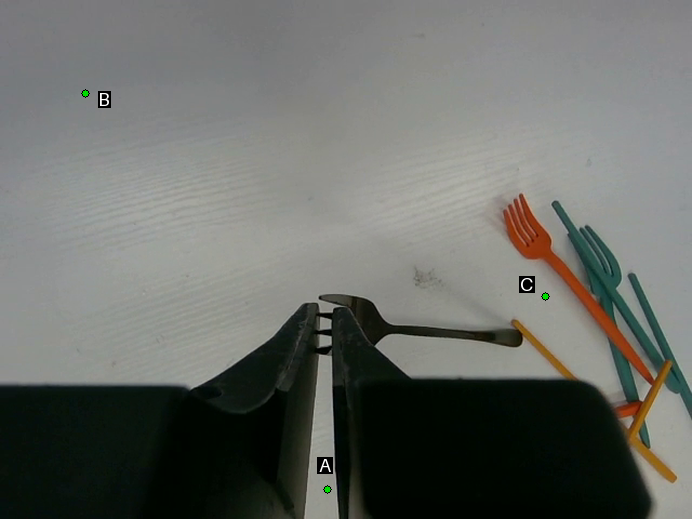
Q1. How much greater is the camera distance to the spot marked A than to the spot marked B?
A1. 44 mm

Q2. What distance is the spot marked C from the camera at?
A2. 290 mm

